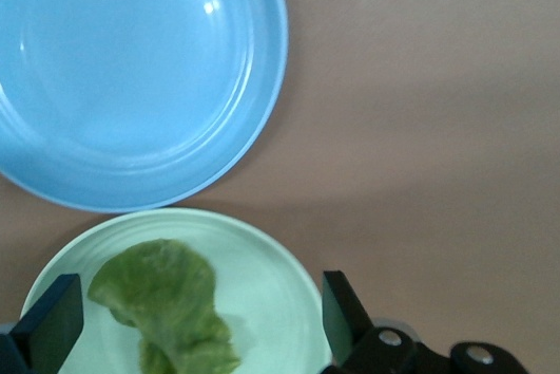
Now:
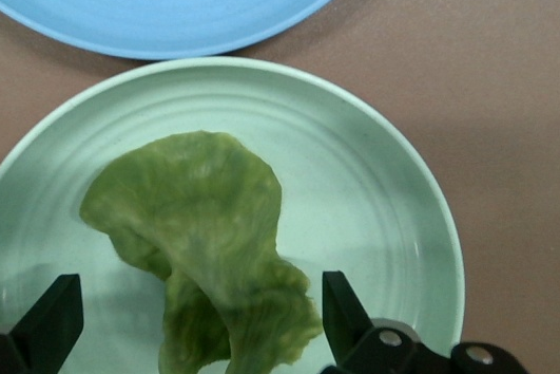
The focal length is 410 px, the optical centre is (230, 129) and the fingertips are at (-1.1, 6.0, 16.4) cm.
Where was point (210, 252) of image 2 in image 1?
[164, 323]
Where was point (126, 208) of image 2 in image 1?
[113, 298]
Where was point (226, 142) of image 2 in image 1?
[176, 246]
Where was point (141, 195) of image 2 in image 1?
[122, 289]
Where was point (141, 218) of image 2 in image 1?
[122, 304]
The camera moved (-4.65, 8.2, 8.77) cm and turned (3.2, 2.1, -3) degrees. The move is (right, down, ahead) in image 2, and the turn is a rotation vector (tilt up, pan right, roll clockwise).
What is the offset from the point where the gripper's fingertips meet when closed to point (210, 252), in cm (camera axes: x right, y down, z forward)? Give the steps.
Same point in image 1: (164, 323)
Lens distortion: small
Corrected for the turn = (164, 323) rotated by (-3.2, -2.1, 3) degrees = (135, 349)
Disparity in y = 349 - 252 = 97 px
Pixels from centre = 349 - 129 = 220 px
Depth = (focal length · move down - pixels from centre · move ahead) / disparity = (410 · 8.2 - 220 · 8.77) / 97 = (3362 - 1929.4) / 97 = 1432.6 / 97 = 14.8 cm
Right of the camera = (x - centre x) · depth / focal length = (210 - 230) · 14.8 / 410 = -0.7 cm
Down from the camera = (y - centre y) · depth / focal length = (252 - 129) · 14.8 / 410 = 4.4 cm
Offset = (right, down, depth) - fingertips = (-0.7, 4.4, 14.8) - (-1.1, 6.0, 16.4) = (0.4, -1.6, -1.6) cm
Would the fingertips close on that exact spot? maybe
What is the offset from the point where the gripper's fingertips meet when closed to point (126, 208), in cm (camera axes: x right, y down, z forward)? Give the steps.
Same point in image 1: (113, 298)
Lens distortion: small
Corrected for the turn = (113, 298) rotated by (-3.2, -2.1, 3) degrees = (84, 321)
Disparity in y = 321 - 208 = 113 px
Pixels from centre = 321 - 129 = 192 px
Depth = (focal length · move down - pixels from centre · move ahead) / disparity = (410 · 8.2 - 192 · 8.77) / 113 = (3362 - 1683.84) / 113 = 1678.16 / 113 = 14.9 cm
Right of the camera = (x - centre x) · depth / focal length = (126 - 230) · 14.9 / 410 = -3.8 cm
Down from the camera = (y - centre y) · depth / focal length = (208 - 129) · 14.9 / 410 = 2.9 cm
Offset = (right, down, depth) - fingertips = (-3.8, 2.9, 14.9) - (-1.1, 6.0, 16.4) = (-2.7, -3.1, -1.5) cm
Would the fingertips close on that exact spot? no
